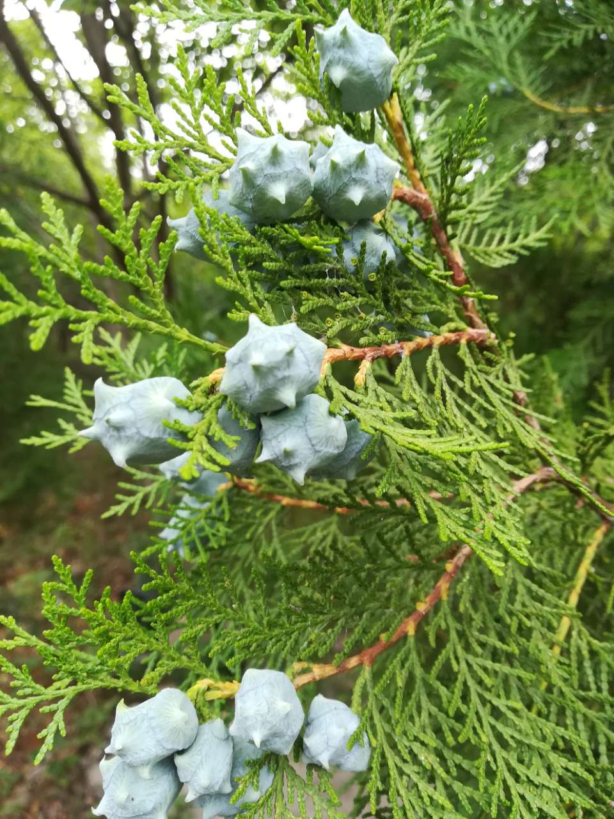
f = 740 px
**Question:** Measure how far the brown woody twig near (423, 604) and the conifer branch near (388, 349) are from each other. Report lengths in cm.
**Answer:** That's roughly 5.8 cm.

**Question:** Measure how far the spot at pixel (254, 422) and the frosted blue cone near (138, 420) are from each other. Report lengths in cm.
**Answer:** That's roughly 1.9 cm.

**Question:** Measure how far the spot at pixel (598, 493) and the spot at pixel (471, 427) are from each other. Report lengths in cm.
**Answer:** That's roughly 5.6 cm.

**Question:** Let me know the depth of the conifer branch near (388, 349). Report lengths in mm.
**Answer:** Depth: 139 mm.

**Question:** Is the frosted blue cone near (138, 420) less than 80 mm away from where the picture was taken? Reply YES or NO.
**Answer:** NO

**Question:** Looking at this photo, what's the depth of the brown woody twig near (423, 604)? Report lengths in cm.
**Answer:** Around 15.8 cm.

